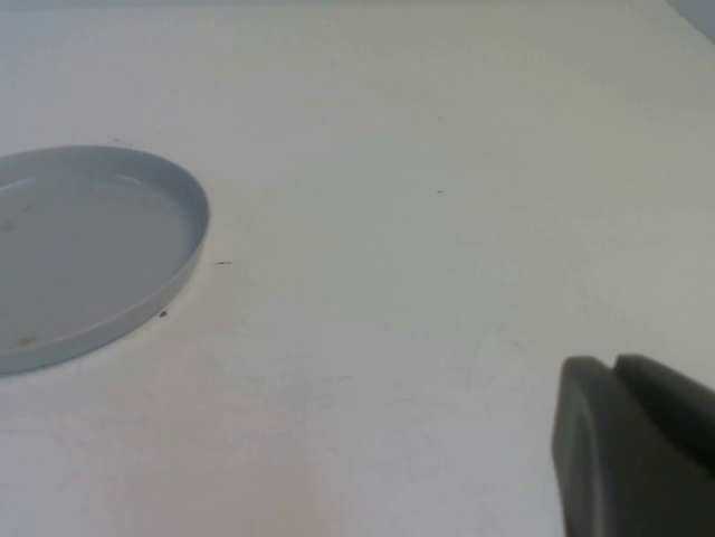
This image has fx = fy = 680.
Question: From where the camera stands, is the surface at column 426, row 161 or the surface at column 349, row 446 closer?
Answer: the surface at column 349, row 446

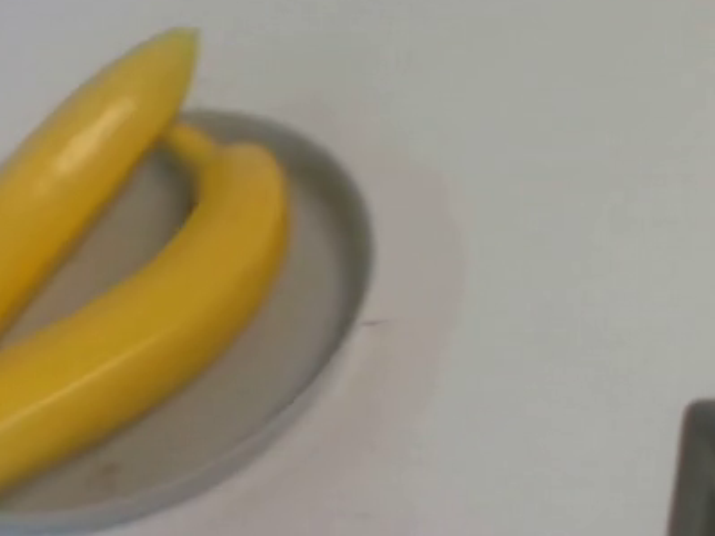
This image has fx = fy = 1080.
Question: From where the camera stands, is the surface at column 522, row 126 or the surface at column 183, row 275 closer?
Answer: the surface at column 183, row 275

